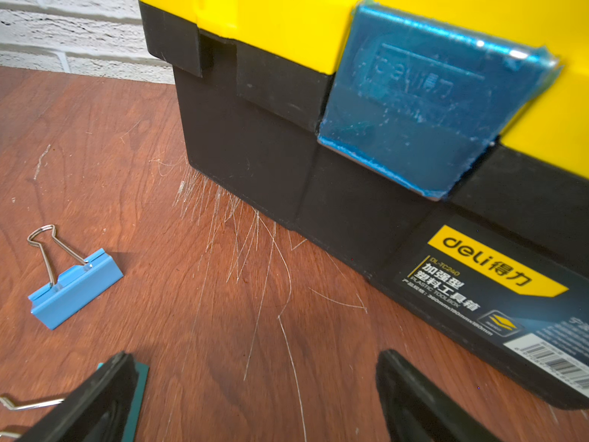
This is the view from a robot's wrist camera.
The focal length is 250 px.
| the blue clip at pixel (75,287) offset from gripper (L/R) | 11.8 cm left |
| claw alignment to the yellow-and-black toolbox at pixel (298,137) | 2.3 cm right, 6.3 cm up |
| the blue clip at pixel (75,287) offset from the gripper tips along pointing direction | 6.4 cm |
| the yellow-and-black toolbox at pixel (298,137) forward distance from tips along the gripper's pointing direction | 9.4 cm |
